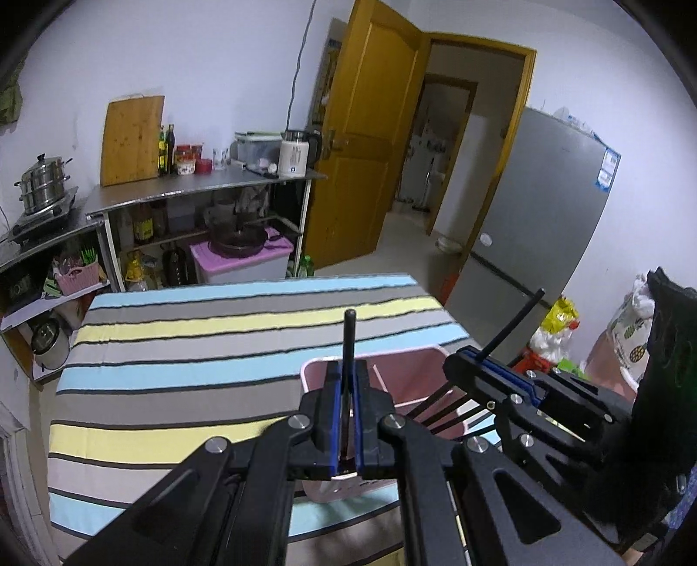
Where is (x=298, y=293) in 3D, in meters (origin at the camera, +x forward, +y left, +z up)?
(0.525, 0.092, 0.012)

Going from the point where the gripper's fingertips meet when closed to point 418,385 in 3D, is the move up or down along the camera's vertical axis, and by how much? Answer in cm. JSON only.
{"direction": "down", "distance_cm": 6.0}

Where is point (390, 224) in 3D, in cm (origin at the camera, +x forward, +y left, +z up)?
(306.1, -54.0, 88.6)

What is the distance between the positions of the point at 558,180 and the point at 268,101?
61.49 inches

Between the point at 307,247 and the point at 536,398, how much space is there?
165.8cm

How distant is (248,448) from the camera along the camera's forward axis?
67mm

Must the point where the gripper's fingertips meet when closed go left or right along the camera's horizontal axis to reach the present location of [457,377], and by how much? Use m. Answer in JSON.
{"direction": "right", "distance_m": 0.063}

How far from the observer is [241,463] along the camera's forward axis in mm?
61

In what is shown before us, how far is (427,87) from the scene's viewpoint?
8.299ft

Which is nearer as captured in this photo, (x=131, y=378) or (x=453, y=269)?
(x=131, y=378)

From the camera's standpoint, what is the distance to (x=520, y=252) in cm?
98.2

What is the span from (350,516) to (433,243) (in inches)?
116.86

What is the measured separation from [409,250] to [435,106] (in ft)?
7.24

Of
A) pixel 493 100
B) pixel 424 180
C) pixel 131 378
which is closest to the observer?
pixel 131 378

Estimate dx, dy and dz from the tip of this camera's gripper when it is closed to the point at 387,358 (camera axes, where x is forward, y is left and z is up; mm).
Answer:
(118, -40, -21)

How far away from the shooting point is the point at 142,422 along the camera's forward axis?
0.763 ft

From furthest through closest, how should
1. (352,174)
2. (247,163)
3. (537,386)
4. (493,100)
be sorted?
(493,100)
(352,174)
(247,163)
(537,386)

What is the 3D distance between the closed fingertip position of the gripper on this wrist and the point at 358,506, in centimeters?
21.7

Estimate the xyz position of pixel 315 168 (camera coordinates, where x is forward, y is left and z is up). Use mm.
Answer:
(1377, 167, 735)

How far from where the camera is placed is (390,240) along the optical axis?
264.0 centimetres

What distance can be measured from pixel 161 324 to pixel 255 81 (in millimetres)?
1474

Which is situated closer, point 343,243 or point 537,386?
point 537,386

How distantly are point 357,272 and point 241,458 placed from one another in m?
1.96

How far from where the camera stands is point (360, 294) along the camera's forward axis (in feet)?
1.84

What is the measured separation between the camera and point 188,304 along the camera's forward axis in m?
0.43

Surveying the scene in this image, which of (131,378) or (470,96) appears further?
(470,96)

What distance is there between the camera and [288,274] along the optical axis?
5.203 ft
